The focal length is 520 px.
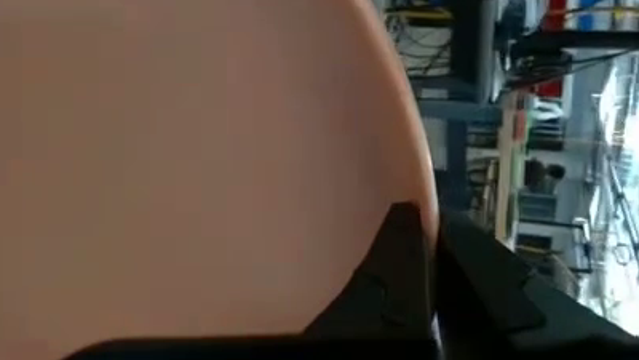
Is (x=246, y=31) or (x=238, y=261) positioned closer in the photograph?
(x=246, y=31)

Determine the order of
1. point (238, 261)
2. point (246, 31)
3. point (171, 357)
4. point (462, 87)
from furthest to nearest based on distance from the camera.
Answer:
point (462, 87) → point (238, 261) → point (246, 31) → point (171, 357)

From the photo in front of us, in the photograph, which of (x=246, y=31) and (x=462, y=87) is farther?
(x=462, y=87)

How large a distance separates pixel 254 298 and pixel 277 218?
0.080 feet

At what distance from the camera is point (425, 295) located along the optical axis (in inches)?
2.70

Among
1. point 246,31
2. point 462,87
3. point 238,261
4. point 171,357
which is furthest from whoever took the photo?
point 462,87

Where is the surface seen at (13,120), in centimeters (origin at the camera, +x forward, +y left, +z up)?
(14.7, 8.0, 1.6)

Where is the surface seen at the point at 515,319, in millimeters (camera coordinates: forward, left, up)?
(61, -24, -17)

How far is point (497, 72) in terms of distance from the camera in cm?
94.6

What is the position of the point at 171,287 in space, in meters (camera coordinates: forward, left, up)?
(0.152, 0.040, -0.029)

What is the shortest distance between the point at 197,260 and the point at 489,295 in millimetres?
96

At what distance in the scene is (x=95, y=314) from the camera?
0.537 feet

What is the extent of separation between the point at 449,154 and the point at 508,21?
240.0 centimetres

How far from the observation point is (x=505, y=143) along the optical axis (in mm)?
2334

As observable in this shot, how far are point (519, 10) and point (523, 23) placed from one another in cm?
3.6

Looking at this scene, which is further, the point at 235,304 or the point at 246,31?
the point at 235,304

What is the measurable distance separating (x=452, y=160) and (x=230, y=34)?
10.739 ft

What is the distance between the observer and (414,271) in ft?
0.246

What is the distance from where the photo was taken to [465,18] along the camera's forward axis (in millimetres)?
819

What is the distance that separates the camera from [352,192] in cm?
11.8

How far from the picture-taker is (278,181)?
12.8 centimetres

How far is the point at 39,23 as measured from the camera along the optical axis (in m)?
0.133

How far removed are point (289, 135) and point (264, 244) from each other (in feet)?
0.103
